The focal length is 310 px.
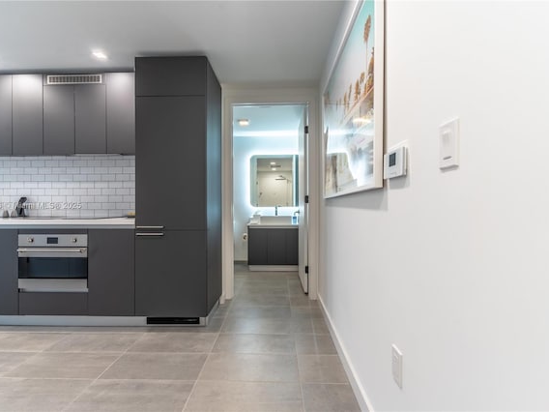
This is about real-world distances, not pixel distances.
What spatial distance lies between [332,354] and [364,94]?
1770 millimetres

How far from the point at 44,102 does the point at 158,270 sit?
6.53 feet

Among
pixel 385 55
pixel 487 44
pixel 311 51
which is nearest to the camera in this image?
pixel 487 44

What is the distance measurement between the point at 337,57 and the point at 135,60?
1769 mm

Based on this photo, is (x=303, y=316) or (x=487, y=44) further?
(x=303, y=316)

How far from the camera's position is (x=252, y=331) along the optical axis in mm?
2627

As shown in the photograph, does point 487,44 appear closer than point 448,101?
Yes

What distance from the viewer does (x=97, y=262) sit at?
106 inches

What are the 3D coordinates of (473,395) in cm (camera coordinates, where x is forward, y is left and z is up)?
(73, -47, -44)

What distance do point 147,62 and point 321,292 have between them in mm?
2731

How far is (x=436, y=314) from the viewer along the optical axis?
888 millimetres

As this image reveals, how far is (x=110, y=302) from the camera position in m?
2.68

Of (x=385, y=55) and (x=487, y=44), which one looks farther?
(x=385, y=55)

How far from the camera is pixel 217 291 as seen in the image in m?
3.21

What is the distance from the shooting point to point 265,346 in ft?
7.68

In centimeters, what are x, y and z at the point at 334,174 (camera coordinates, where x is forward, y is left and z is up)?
(228, -44, 23)

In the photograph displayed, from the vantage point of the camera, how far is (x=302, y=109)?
405 cm

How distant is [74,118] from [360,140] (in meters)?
2.77

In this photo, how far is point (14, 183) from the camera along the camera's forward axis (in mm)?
3226

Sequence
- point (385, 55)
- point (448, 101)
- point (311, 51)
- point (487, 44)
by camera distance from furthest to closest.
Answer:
point (311, 51) → point (385, 55) → point (448, 101) → point (487, 44)

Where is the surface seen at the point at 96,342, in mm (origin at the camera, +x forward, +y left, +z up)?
(2406, 1415, -1084)

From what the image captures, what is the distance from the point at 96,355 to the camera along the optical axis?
7.19 feet

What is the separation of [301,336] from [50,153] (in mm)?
2894
